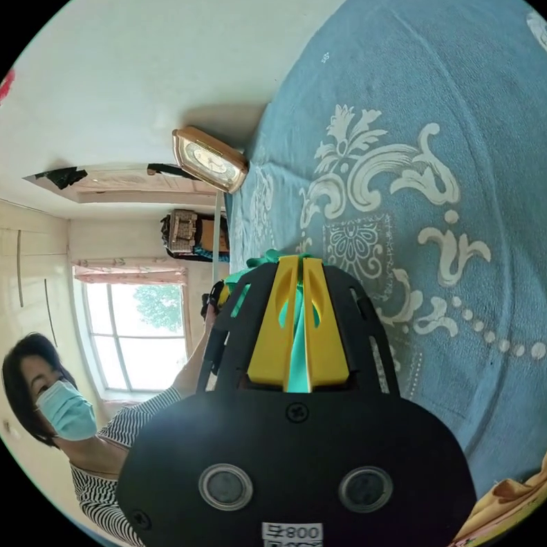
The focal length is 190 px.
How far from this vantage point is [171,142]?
29.75 inches

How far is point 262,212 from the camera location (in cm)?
55.4

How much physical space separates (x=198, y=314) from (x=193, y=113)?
3126 mm

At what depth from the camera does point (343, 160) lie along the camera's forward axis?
0.684 ft

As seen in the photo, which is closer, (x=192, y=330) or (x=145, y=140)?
(x=145, y=140)

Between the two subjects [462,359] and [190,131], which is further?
[190,131]

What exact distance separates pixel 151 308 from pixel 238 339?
12.653 feet

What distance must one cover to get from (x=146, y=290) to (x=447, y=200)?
380.9 cm

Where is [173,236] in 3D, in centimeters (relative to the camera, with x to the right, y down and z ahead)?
(-124.3, -43.9, 221.5)

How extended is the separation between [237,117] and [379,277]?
768mm

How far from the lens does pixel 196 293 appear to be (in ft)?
10.552

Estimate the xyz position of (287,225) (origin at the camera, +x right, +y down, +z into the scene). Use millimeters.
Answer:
(26, -98, 384)

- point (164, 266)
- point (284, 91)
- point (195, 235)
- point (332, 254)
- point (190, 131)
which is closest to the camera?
point (332, 254)

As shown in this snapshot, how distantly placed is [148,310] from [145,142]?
3.217 meters

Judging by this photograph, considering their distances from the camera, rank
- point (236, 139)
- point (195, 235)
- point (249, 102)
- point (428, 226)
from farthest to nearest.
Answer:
point (195, 235)
point (236, 139)
point (249, 102)
point (428, 226)

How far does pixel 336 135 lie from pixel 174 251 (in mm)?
2466

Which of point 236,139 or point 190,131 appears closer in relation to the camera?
point 190,131

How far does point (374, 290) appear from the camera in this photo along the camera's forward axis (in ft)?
0.588

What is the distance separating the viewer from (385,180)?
154 millimetres

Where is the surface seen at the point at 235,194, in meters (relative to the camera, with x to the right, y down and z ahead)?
(-0.222, -0.435, 1.028)

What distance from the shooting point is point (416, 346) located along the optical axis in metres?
0.130

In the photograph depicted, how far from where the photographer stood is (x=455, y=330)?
0.320 feet

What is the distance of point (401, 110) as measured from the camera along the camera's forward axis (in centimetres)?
11.7
